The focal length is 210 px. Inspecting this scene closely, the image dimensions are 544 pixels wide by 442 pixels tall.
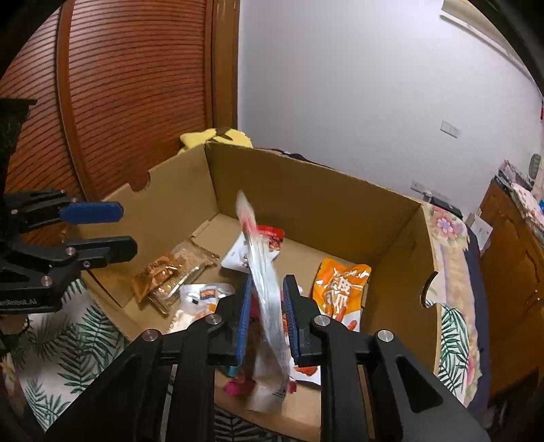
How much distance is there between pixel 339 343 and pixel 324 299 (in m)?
0.173

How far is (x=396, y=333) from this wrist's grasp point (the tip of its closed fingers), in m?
0.117

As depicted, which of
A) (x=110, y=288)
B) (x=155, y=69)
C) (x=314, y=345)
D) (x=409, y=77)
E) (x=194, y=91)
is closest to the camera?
(x=314, y=345)

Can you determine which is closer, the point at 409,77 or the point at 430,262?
the point at 430,262

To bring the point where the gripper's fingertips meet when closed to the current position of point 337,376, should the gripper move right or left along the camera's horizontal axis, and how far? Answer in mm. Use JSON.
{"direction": "right", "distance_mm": 20}

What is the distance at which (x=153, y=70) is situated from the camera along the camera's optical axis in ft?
1.861

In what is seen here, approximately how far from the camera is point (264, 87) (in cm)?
165.0

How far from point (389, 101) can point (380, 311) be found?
5.616 ft

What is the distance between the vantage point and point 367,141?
5.006 feet

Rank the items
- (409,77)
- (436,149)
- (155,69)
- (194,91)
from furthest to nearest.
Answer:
(436,149)
(409,77)
(194,91)
(155,69)

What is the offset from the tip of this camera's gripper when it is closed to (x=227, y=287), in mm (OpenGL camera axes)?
(-46, -35, -103)

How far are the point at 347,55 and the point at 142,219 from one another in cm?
180.2

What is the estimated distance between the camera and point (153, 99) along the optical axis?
2.120 ft

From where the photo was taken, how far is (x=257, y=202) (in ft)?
0.994

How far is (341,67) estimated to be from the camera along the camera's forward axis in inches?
48.87

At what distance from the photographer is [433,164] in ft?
4.261

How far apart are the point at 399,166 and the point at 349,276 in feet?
5.693

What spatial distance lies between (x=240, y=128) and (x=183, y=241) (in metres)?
2.075

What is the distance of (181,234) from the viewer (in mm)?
287

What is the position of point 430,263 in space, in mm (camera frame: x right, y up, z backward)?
(133, -31, -130)

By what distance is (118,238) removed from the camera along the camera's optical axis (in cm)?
11.0

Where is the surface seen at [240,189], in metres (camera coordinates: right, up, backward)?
(-0.039, 0.053, -0.304)

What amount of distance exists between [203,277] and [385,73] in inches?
70.67

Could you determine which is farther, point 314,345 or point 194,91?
point 194,91

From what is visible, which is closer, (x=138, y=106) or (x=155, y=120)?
(x=138, y=106)

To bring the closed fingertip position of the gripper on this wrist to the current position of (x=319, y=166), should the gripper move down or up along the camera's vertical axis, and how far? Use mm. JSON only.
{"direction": "up", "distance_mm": 105}

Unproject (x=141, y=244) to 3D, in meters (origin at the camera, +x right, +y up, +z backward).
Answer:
(-0.155, -0.024, -0.227)
